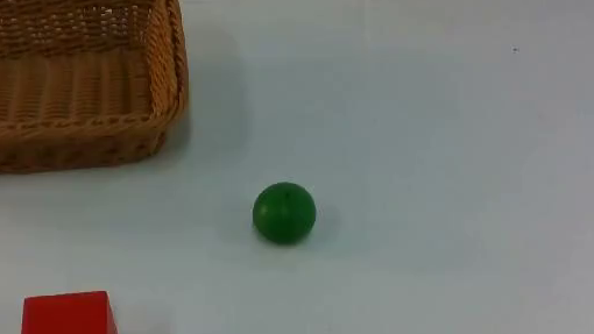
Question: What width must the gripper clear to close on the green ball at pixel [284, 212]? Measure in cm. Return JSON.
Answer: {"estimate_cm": 4.5}

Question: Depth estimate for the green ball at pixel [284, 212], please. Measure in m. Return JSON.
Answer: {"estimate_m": 0.483}

